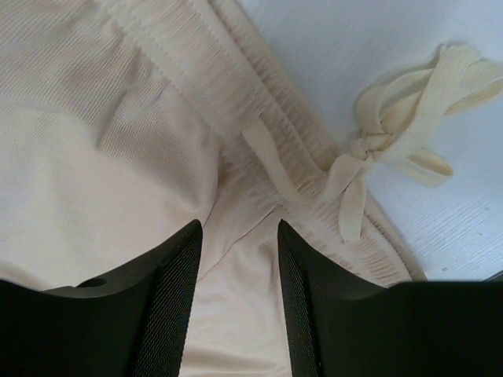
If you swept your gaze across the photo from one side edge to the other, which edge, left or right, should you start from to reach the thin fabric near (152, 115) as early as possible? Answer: Left
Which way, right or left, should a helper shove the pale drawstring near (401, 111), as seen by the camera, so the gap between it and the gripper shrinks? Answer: Left
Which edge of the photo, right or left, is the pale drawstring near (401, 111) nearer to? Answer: Right
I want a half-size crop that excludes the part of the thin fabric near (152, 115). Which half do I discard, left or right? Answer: Left
